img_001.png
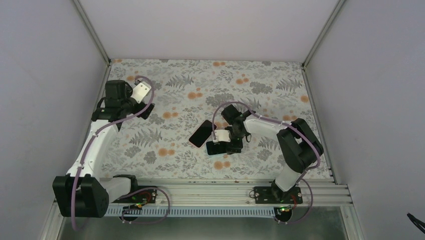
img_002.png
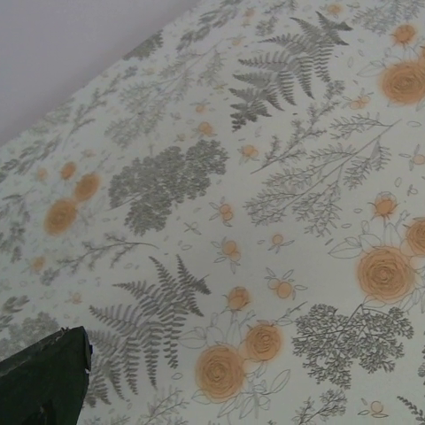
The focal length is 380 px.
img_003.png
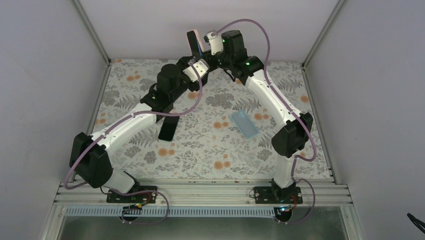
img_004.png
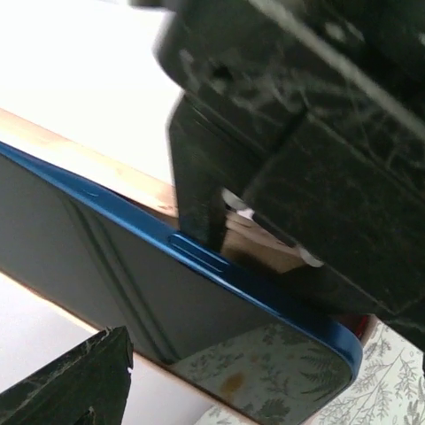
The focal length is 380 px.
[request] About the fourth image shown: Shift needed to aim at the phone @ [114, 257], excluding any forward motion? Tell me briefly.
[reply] Adjust 1.8 in left and 0.5 in up.
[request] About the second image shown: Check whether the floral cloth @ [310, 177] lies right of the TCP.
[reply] yes
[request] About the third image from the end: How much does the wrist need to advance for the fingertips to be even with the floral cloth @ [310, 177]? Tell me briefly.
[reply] 9.5 in from the fingertips.
